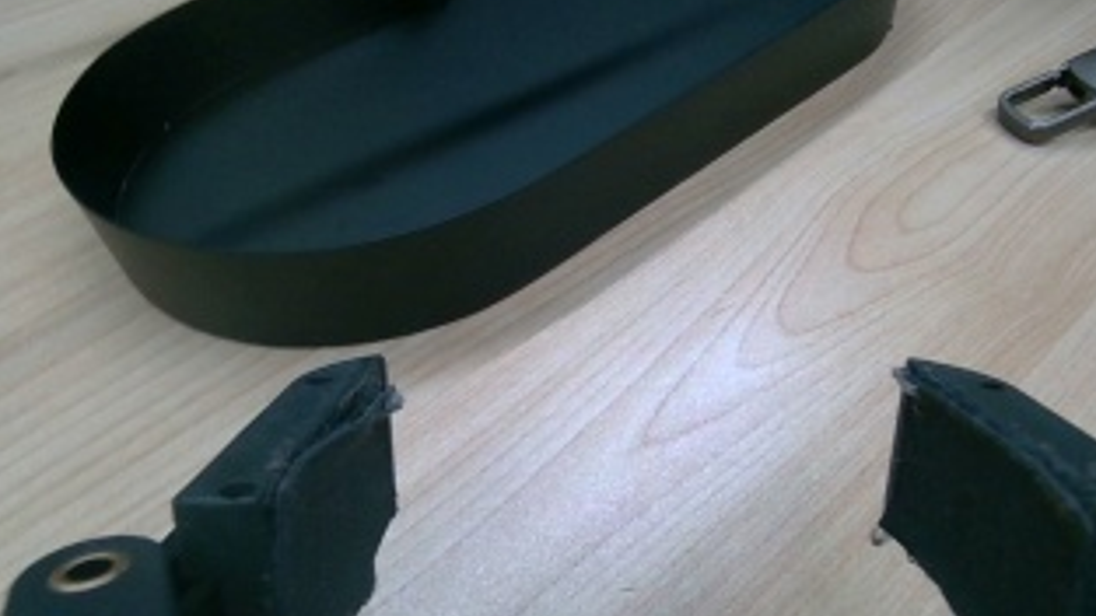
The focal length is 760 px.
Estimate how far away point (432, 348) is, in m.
0.183
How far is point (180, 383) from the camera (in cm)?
18.0
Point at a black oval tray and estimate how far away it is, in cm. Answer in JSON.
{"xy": [530, 243], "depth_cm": 18.6}
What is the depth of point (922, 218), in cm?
20.4
